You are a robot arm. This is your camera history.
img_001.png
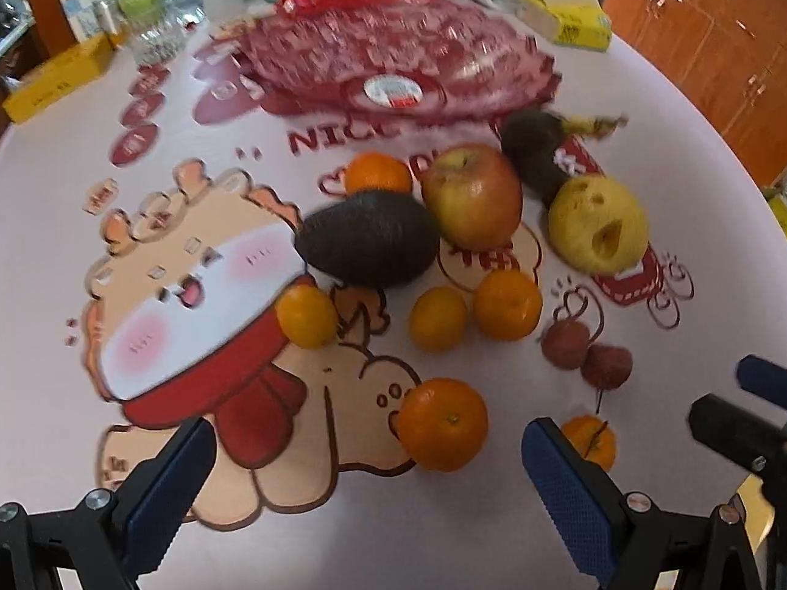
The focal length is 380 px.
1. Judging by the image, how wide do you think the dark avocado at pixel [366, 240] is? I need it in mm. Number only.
54
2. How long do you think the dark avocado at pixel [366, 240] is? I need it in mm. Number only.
78
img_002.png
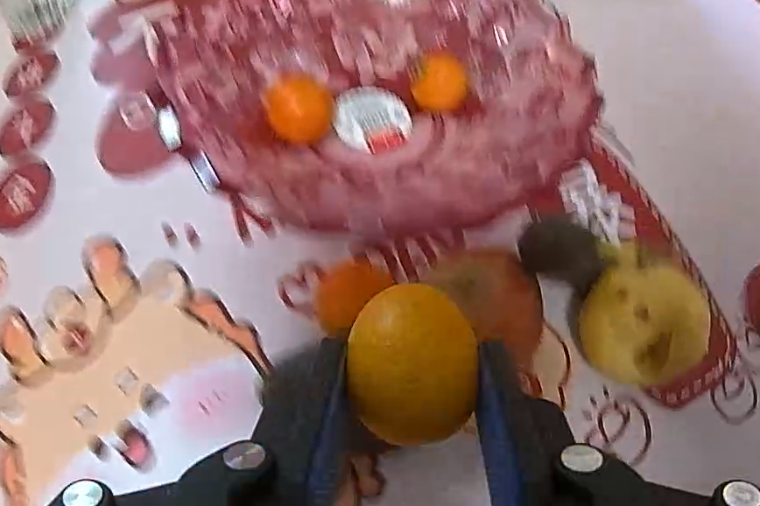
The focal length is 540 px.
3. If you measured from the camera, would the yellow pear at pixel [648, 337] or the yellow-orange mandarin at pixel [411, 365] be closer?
yellow-orange mandarin
